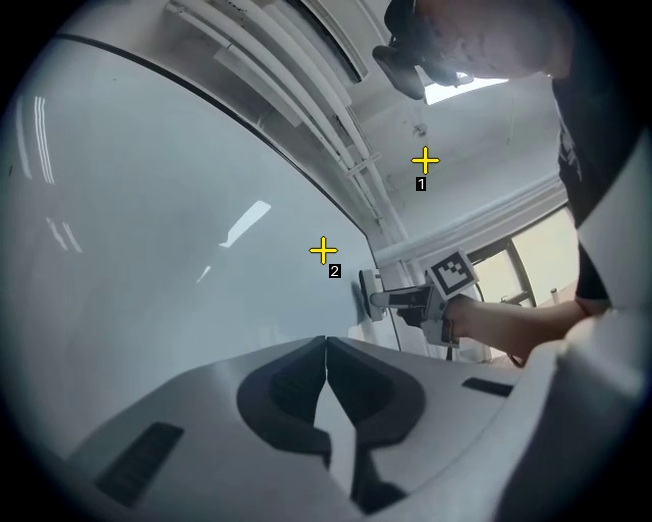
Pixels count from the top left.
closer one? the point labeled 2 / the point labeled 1 point labeled 2
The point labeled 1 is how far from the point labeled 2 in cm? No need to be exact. 292
